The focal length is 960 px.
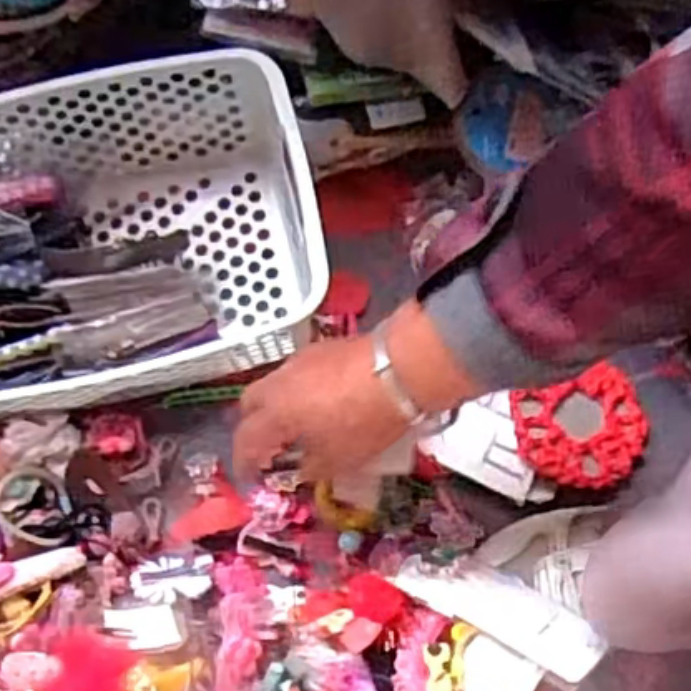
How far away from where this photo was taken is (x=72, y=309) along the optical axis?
63.5 centimetres

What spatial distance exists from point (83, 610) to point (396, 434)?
23.1 cm

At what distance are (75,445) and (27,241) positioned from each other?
141mm

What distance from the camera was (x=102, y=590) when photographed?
59.1cm

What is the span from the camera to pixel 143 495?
0.636 m

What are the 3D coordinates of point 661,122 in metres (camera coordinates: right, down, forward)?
(0.113, -0.078, 0.369)

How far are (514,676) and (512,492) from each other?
0.144 m

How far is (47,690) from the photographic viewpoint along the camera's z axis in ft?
1.571

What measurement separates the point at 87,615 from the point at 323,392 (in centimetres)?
21.5

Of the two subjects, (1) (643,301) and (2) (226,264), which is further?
(2) (226,264)

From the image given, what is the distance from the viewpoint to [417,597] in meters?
0.559

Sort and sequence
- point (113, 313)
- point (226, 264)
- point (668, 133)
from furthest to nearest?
point (226, 264)
point (113, 313)
point (668, 133)

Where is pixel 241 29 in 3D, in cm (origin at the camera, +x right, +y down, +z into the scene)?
(-7.0, -20.5, 66.9)

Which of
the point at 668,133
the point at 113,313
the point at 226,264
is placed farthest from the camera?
the point at 226,264

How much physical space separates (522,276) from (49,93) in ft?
1.231

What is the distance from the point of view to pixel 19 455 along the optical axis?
622mm

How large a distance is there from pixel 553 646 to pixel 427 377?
0.601 ft

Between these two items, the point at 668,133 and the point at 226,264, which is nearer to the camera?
the point at 668,133

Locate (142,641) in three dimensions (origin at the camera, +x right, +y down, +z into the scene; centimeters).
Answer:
(-12.1, 17.6, 54.7)

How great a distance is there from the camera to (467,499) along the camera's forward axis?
629mm

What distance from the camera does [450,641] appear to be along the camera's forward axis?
53.7 centimetres

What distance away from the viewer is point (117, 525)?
1.998 feet

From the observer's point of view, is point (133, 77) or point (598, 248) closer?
point (598, 248)
